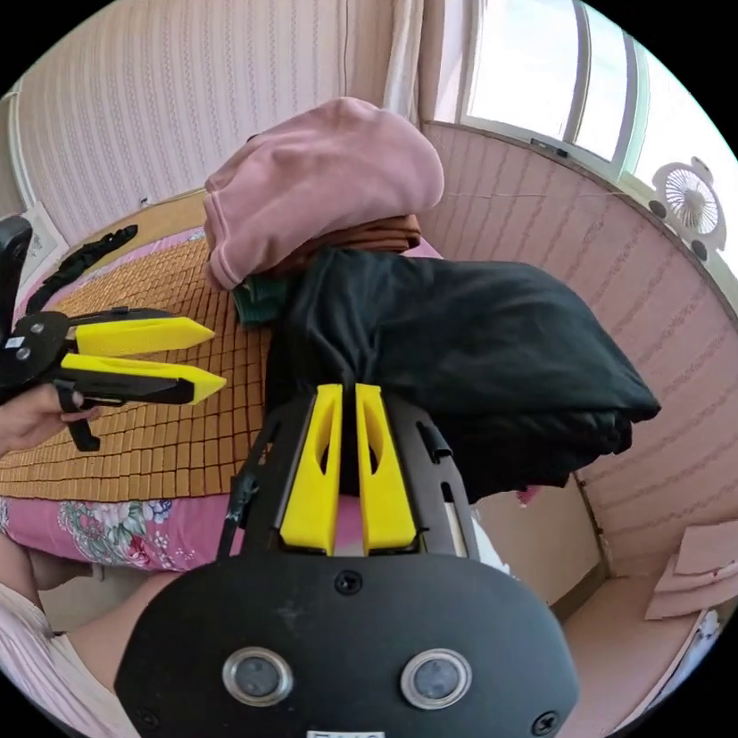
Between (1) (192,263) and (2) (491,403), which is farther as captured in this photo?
(1) (192,263)

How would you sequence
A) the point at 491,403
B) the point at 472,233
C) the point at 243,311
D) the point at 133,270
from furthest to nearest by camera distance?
the point at 472,233 > the point at 133,270 > the point at 243,311 > the point at 491,403

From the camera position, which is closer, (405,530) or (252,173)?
(405,530)

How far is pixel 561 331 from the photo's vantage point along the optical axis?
0.176 m

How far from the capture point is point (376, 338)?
21.6 centimetres

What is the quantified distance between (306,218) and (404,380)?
20.8cm

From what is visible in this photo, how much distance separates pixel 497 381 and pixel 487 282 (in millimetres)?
116

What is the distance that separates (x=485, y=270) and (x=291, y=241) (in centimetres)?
21.2

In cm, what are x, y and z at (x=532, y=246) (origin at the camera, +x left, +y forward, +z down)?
(-65.0, 82.0, -48.5)

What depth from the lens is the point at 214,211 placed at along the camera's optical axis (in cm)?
23.5

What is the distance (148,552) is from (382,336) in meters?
0.422

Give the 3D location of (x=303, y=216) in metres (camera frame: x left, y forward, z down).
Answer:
(0.068, 0.245, -0.170)

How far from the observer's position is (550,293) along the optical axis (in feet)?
0.683

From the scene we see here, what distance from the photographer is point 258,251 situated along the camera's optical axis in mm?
248

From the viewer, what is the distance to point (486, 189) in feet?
2.990

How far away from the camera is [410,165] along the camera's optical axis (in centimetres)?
25.2

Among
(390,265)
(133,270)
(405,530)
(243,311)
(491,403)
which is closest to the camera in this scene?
(405,530)

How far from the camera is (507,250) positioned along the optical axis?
0.946m

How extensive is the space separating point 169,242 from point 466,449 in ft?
3.533

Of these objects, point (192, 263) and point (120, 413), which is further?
point (192, 263)

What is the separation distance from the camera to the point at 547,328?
0.180m

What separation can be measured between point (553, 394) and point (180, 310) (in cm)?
64.0

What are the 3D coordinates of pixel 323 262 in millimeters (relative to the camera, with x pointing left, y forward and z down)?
(49, 267, -120)
